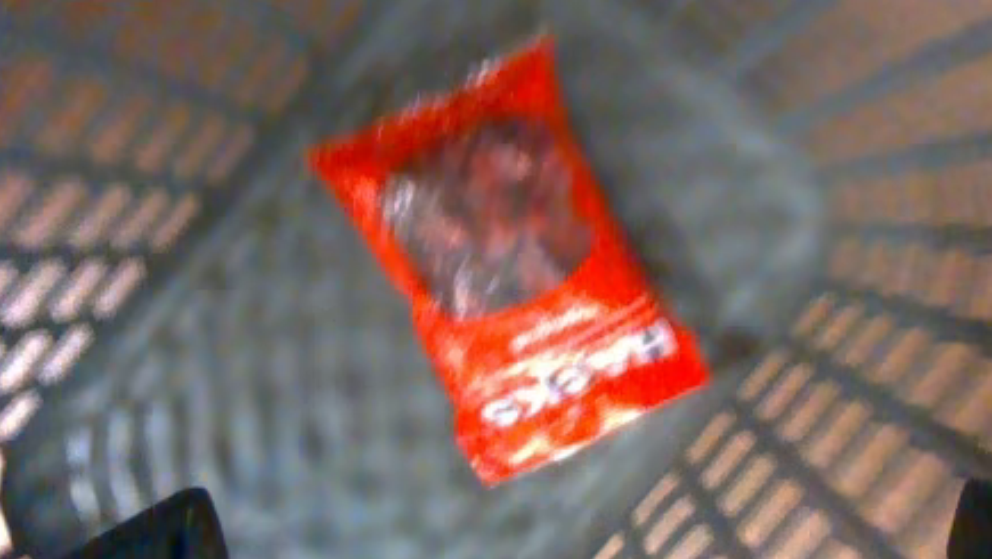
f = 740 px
**Check whether the end effector's approach axis comes within 40 millimetres of the red sweet bag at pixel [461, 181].**
No.

**Teleop check: in the wrist view, should I jog up or down to line up with the grey basket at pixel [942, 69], and how far, in mm?**
Up: 30 millimetres.

**How far forward of the tool tip is the red sweet bag, along the tool axis, in mm?**
Approx. 218 millimetres.

**Along the approach direction, how far must the gripper still advance to reach the grey basket, in mm?**
Approx. 140 millimetres.

**Lateral offset direction of the grey basket relative to the TCP: left or right?**
Right.

